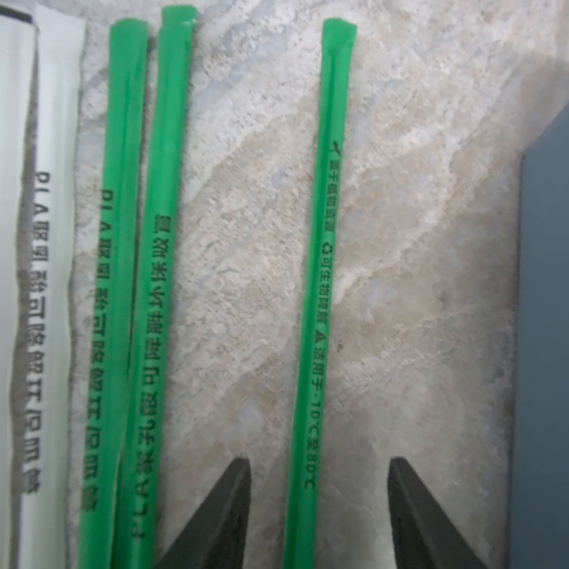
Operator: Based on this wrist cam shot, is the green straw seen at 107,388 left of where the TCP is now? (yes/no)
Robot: Yes.
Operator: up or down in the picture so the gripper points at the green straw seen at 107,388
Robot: Up.
